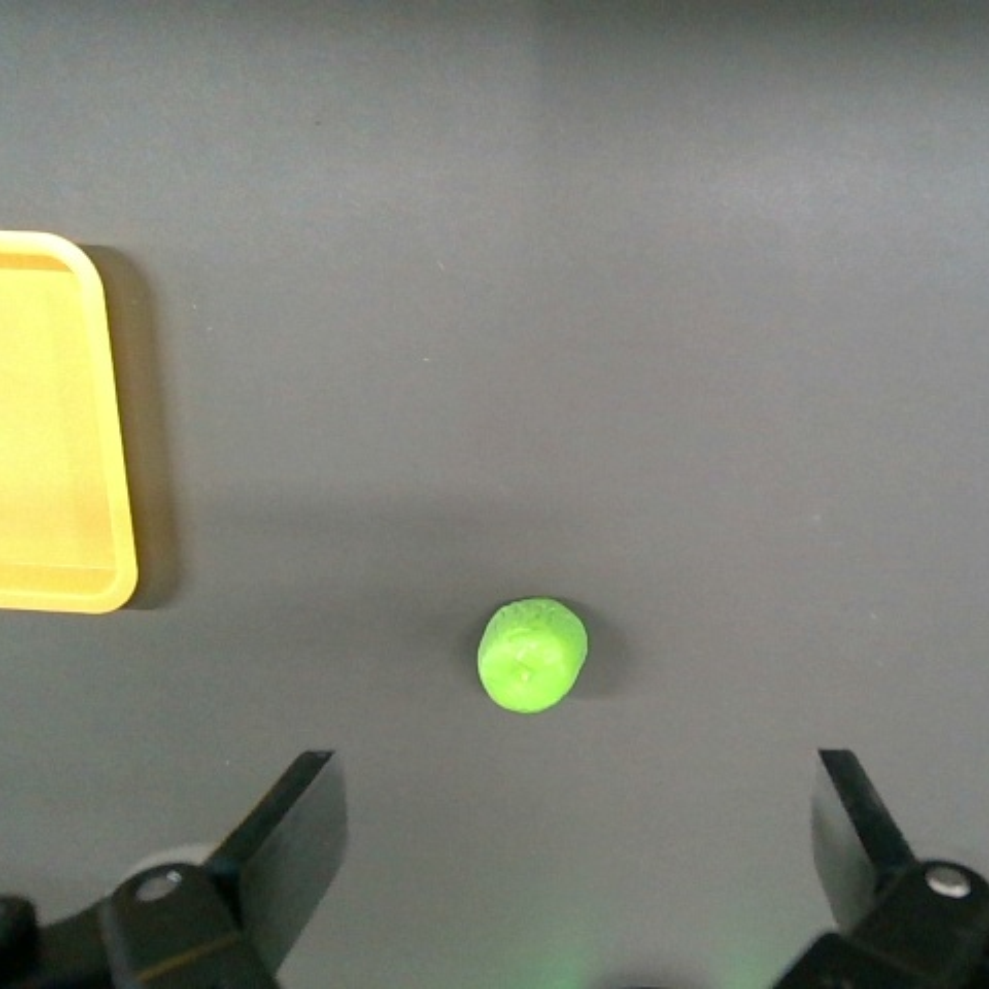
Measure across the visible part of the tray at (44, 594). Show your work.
True span ≈ 26.9 cm
Edges: (45, 233), (45, 610)
Apparent span = 610 - 233 = 377 px
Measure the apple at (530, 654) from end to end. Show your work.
True span ≈ 8.4 cm
Edges: (503, 708), (558, 600)
Apparent span = √((558 - 503)² + (708 - 600)²) = 121 px
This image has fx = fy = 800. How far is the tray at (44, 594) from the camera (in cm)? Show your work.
Distance = focal length × true span / apparent span = 800 × 26.9 / 377 = 57.1 cm
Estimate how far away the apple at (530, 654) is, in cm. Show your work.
Distance = focal length × true span / apparent span = 800 × 8.4 / 121 = 55.5 cm
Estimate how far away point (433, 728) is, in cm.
61.8
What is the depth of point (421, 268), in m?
0.532
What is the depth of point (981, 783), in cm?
60.7
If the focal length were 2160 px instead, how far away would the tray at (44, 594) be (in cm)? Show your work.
Distance = focal length × true span / apparent span = 2160 × 26.9 / 377 = 154.1 cm
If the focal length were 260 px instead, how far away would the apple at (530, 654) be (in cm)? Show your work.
Distance = focal length × true span / apparent span = 260 × 8.4 / 121 = 18.0 cm
